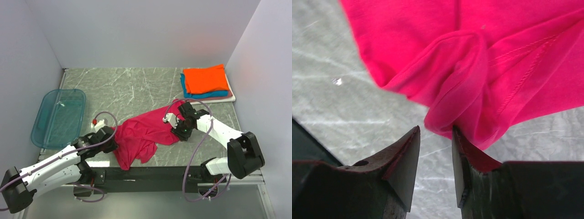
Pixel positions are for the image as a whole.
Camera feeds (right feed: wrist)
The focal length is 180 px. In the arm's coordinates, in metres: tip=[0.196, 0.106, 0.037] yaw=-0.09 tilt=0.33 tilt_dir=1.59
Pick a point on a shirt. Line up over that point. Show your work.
Shirt: pixel (474, 68)
Where the gripper would land: (435, 127)
Gap right in the image ≈ 0.028 m
Gap up in the image ≈ 0.053 m
Image right, in the arm's axes = (cos(yaw), sin(yaw)) = (cos(-0.09), sin(-0.09)) = (0.996, -0.090)
Image up, in the arm's axes = (-sin(yaw), cos(yaw)) = (0.090, 0.996)
Move = gap right * image right + gap up * image up = 0.028 * (0.996, -0.090) + 0.053 * (0.090, 0.996) = (0.033, 0.050) m
Target = tip + move = (0.196, 0.106) + (0.033, 0.050) = (0.229, 0.156) m
Length of the move = sqrt(0.033^2 + 0.050^2) = 0.060 m
Lined up to begin with (within 0.02 m)? 0.060 >= 0.02, so no
